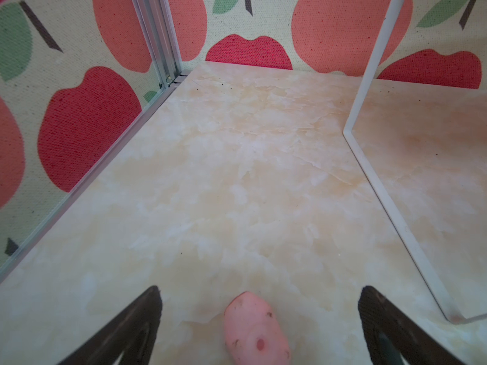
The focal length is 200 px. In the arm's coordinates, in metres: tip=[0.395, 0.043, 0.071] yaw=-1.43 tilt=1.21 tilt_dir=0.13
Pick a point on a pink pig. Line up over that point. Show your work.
Pink pig: at (254, 331)
Where the gripper would land: (260, 312)
Offset right in the picture ≈ -0.003 m
Offset up in the picture ≈ -0.009 m
Picture right, in the arm's axes = (cos(yaw), sin(yaw)) = (cos(-1.43), sin(-1.43)) = (0.140, -0.990)
Picture up, in the arm's axes = (-sin(yaw), cos(yaw)) = (0.990, 0.140)
Move = offset right * picture right + offset up * picture up = -0.003 * (0.140, -0.990) + (-0.009) * (0.990, 0.140) = (-0.009, 0.002) m
Target = tip + move = (0.395, 0.043) + (-0.009, 0.002) = (0.386, 0.045) m
Distance to move = sqrt((-0.009)^2 + 0.002^2) = 0.009 m
Lined up before moving (within 0.02 m)? 0.009 < 0.02, so yes
